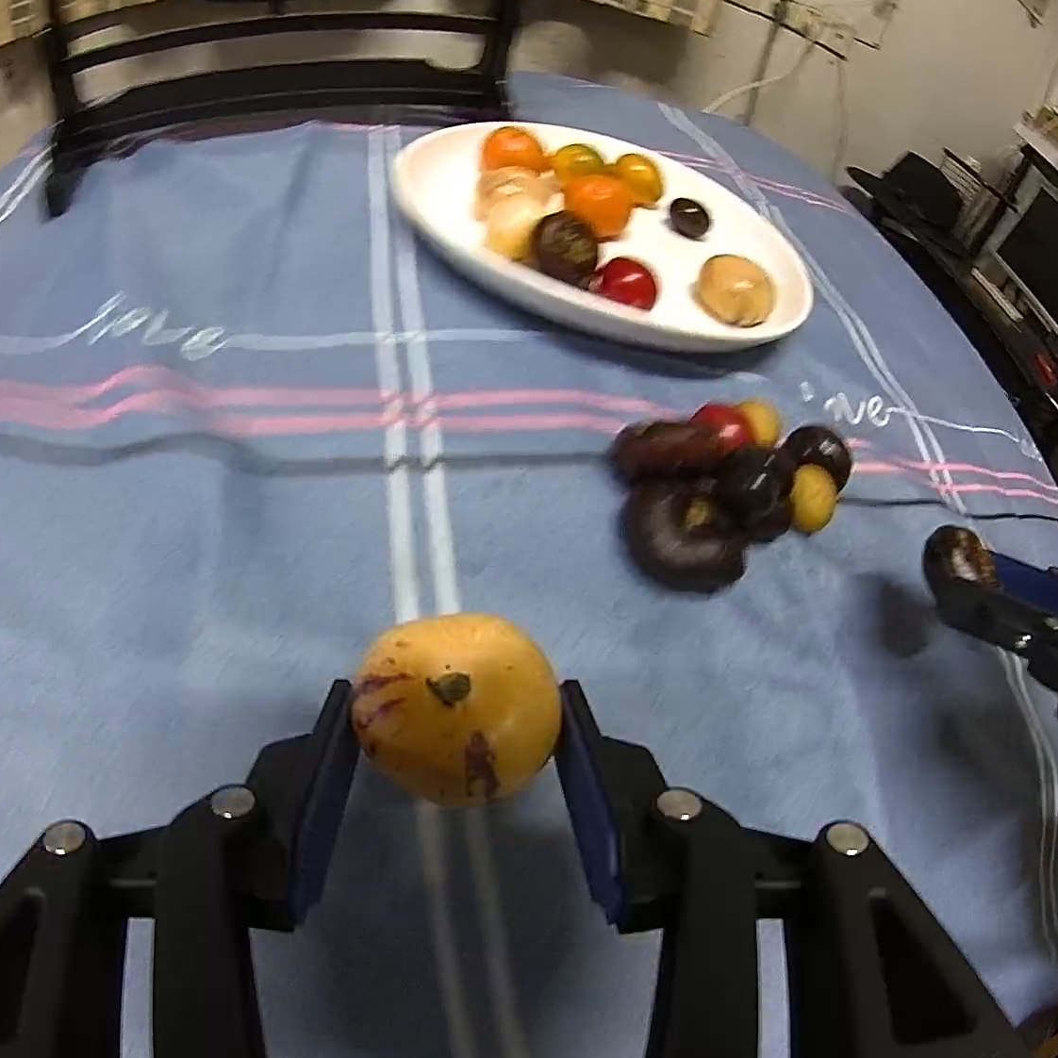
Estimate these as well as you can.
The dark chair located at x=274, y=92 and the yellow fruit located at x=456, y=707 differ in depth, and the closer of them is the yellow fruit.
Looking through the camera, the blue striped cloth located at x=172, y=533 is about 18.1 cm away.
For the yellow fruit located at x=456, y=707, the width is 3.9 cm.
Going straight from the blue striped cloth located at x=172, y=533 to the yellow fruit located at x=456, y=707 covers 13.2 cm.
